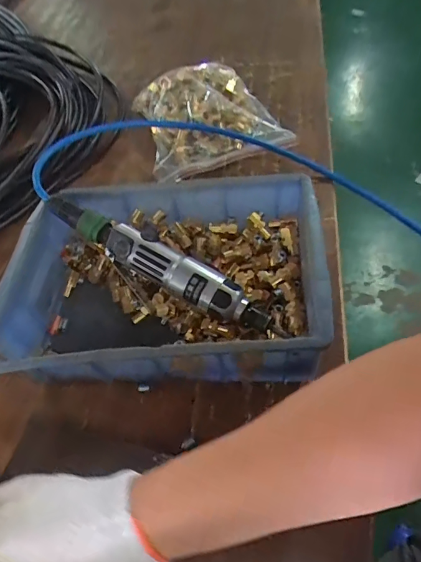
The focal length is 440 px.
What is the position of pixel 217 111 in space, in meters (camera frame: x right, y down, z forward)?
(0.010, -0.248, 0.640)

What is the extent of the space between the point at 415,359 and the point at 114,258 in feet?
0.93

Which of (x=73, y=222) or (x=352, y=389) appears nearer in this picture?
(x=352, y=389)

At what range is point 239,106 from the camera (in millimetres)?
642

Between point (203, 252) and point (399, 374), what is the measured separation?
24.6cm

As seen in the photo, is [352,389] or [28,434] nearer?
[352,389]

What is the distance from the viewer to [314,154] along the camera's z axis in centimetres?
63.4

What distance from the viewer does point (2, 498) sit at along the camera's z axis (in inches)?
10.70

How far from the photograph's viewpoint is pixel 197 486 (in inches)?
10.38

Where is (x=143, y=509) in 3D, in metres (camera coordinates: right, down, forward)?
(-0.039, 0.134, 0.256)

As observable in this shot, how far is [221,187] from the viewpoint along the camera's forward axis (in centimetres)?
46.9

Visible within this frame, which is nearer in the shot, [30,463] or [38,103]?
[30,463]

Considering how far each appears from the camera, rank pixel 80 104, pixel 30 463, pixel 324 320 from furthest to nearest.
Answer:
1. pixel 80 104
2. pixel 30 463
3. pixel 324 320

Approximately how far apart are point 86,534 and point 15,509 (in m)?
0.05

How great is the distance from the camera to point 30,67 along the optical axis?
740 mm

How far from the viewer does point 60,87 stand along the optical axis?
0.72 metres

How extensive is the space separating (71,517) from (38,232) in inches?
11.82

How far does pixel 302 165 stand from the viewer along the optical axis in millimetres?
573

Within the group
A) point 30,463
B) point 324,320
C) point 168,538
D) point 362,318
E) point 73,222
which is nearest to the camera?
point 168,538

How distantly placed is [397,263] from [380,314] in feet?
0.72

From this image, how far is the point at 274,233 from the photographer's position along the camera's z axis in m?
0.47

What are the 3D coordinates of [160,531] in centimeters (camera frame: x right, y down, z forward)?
(-3.0, 14.8, 25.8)

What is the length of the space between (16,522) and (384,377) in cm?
23.6
